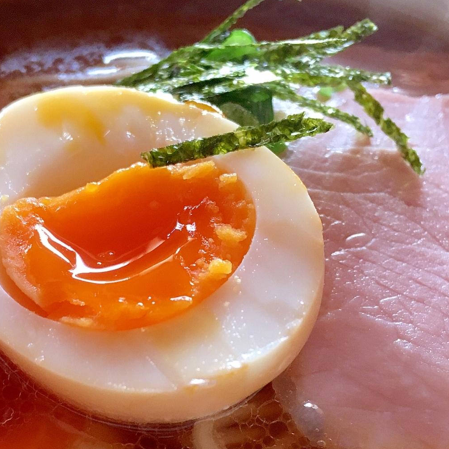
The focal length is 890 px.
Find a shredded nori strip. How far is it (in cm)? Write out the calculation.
Pixel: (238, 139)
Endpoints: (145, 159), (330, 123)
Apparent size = sqrt((330 - 145)^2 + (159 - 123)^2) = 188 px
Real size ≈ 2.5 cm
Distance = focal length * real size / apparent size = 890 * 2.5 / 188 = 11.8 cm
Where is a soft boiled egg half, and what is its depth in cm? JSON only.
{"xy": [129, 253], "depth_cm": 11.3}
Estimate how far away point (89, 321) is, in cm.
10.7
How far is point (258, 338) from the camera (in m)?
0.11
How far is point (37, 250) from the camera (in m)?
0.11
